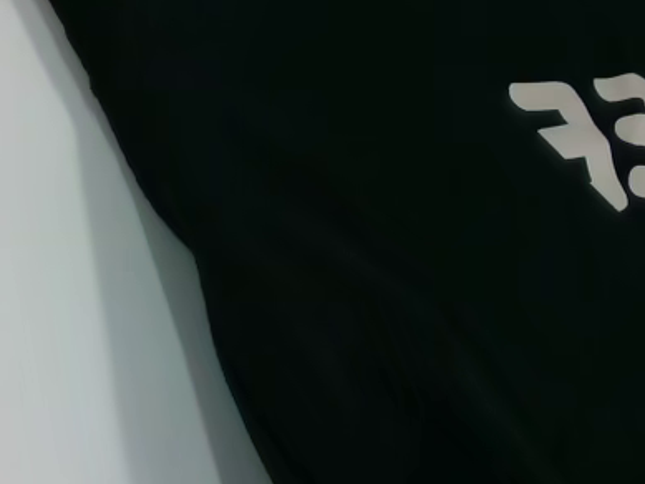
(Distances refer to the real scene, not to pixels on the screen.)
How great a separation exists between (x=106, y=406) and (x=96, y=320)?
0.071 ft

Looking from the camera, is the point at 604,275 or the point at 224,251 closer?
the point at 224,251

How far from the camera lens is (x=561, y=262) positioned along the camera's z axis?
1.023ft

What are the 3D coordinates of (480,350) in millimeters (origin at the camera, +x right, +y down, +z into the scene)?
(43, 30, 273)

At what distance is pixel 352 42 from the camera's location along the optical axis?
0.319 meters

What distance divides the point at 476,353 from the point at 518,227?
0.184 feet

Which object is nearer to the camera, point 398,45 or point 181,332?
point 181,332

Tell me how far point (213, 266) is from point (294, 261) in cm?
2.1

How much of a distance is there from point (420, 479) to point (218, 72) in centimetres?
12.5

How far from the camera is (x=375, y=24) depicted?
1.081ft

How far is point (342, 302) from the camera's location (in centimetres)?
25.3

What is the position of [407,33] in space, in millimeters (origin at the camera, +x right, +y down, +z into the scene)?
(28, -68, 335)

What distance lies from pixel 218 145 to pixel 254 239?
0.030 metres

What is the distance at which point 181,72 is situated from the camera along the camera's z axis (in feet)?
0.904

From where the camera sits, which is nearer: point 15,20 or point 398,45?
point 15,20

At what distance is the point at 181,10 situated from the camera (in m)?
0.287

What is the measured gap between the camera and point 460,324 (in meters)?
0.274

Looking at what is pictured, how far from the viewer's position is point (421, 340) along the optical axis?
0.829 ft

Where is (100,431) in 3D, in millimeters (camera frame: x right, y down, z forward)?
(-50, 43, 227)

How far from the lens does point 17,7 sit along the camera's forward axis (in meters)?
0.274

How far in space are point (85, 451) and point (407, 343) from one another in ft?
0.267
